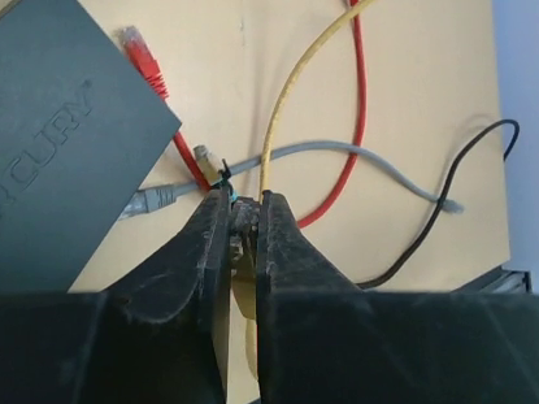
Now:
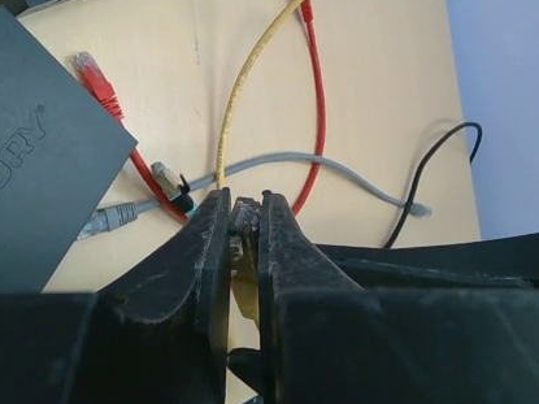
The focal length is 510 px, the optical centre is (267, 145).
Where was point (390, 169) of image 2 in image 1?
[425, 163]
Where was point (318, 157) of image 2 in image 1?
[356, 148]
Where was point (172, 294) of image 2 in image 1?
on the gripper
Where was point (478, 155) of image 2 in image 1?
[512, 153]
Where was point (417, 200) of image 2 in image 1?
[450, 197]
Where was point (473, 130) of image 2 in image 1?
[510, 127]
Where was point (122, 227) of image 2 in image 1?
[161, 210]
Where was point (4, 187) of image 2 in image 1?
[48, 164]
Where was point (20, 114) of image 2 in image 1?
[67, 89]
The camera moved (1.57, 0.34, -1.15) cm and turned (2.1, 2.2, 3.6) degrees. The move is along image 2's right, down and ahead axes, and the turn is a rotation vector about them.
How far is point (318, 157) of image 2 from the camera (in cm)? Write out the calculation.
In image 1: (356, 148)
Lens distortion: small
With the camera's turn undone = (356, 148) rotated by (-2.1, -2.2, -3.6) degrees = (337, 162)
Parallax in x = 337 - 318 = 19 px
Pixels from centre = 337 - 267 = 70 px
Depth = (focal length * move right - pixels from centre * move ahead) / parallax = (510 * 1.57 - 70 * (-1.15)) / 19 = (800.7 - (-80.5)) / 19 = 881.2 / 19 = 46.4 cm
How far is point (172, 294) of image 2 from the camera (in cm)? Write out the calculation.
In image 1: it moves with the camera, so can't triangulate
Depth: about 7.5 cm
